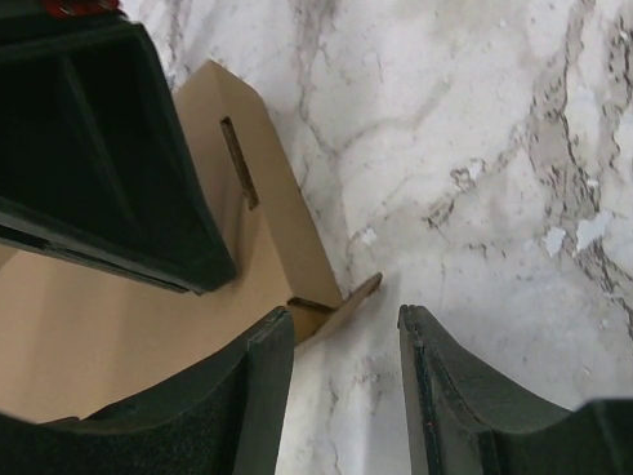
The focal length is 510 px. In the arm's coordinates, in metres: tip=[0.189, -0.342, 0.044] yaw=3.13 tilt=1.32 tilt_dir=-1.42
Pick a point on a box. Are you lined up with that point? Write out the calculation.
Box: pixel (70, 338)
Spot straight below the gripper: (397, 337)
Error right in the image ≈ -0.139 m
Error up in the image ≈ 0.010 m
Image right, in the arm's axes = (cos(yaw), sin(yaw)) = (cos(3.13), sin(3.13)) = (-1.000, 0.012)
Image up, in the arm's axes = (-sin(yaw), cos(yaw)) = (-0.012, -1.000)
Move = error right × image right + error up × image up = -0.139 × (-1.000, 0.012) + 0.010 × (-0.012, -1.000) = (0.139, -0.012) m
Goal = tip + move = (0.189, -0.342) + (0.139, -0.012) = (0.328, -0.354) m
Length of the move = √(0.139² + (-0.012)²) = 0.140 m
Lined up (within 0.02 m)? 0.140 ≥ 0.02, so no
